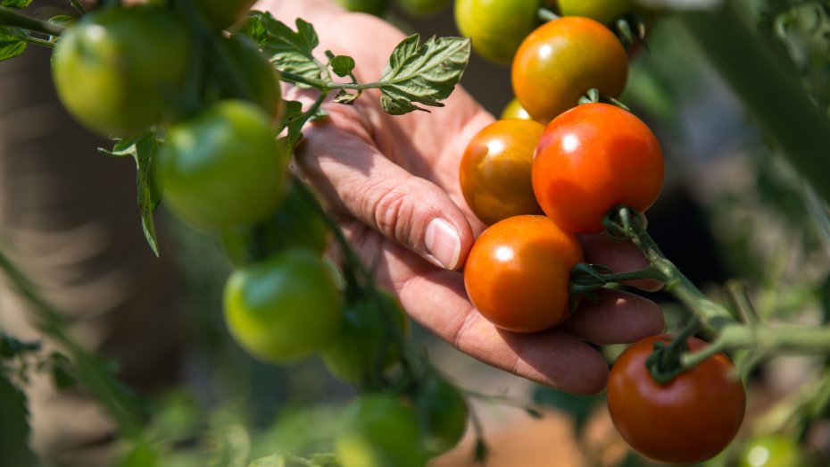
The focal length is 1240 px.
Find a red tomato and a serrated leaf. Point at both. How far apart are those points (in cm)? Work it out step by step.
Red tomato: at (595, 166), depth ≈ 40.8 cm
Serrated leaf: at (422, 72), depth ≈ 38.9 cm
Gap in the image plane ≈ 6.4 cm
Depth gap = 40.8 - 38.9 = 1.9 cm
Distance = √(gap in the image plane² + depth gap²) = √(6.4² + 1.9²) = 6.7 cm
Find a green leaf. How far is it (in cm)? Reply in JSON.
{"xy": [144, 178], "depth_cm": 36.6}
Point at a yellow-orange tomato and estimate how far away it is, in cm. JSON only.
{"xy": [522, 273], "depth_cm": 41.7}
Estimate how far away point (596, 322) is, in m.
0.456
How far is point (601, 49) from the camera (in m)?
0.444
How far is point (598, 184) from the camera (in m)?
0.407
